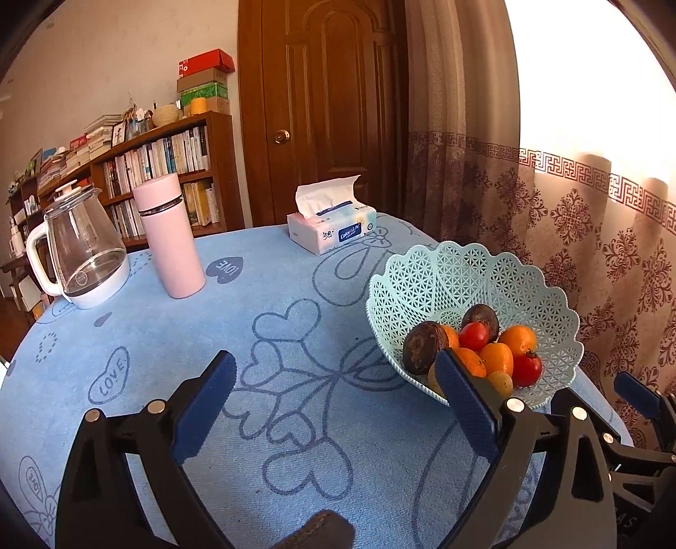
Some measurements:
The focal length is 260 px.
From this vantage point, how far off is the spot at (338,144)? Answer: Seen from the camera, the spot at (338,144) lies at a depth of 44.1 inches.
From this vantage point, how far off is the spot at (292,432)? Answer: Seen from the camera, the spot at (292,432) lies at a depth of 6.6 inches.
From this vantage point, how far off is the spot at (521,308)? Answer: Seen from the camera, the spot at (521,308) lies at a depth of 9.3 inches.
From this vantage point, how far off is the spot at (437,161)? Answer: Seen from the camera, the spot at (437,161) lies at a depth of 31.4 inches.
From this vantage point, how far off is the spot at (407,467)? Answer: Seen from the camera, the spot at (407,467) lies at a depth of 5.4 inches.
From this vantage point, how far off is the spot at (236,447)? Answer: Seen from the camera, the spot at (236,447) lies at a depth of 6.0 inches.
